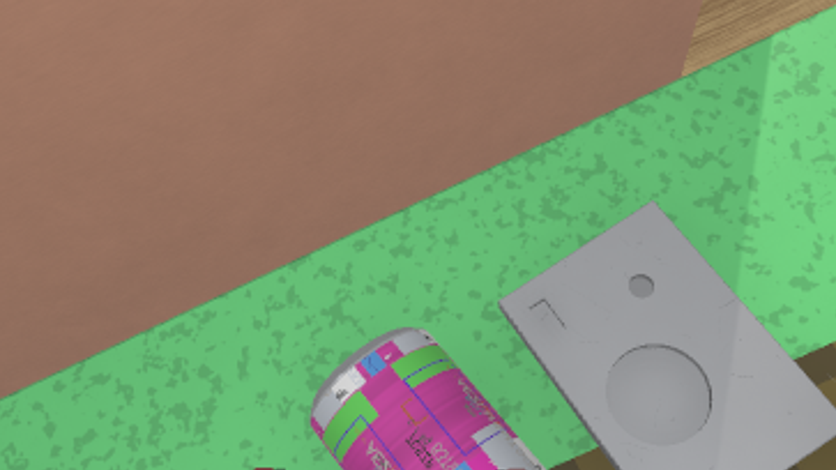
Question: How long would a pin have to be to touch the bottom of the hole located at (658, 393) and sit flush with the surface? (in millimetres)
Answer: 4 mm

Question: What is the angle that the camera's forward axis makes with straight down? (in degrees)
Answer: 24°

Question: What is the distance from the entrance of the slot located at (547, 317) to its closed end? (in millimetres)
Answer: 3 mm

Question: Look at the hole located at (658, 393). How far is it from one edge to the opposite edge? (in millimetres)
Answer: 36 mm

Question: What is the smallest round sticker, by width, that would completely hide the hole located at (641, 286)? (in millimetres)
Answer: 9 mm

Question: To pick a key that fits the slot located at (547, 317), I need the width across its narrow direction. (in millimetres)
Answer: 7 mm

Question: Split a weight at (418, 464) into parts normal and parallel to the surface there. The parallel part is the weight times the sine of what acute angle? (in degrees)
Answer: 10°

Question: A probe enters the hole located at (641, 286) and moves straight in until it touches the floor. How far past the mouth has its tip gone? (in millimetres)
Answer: 4 mm

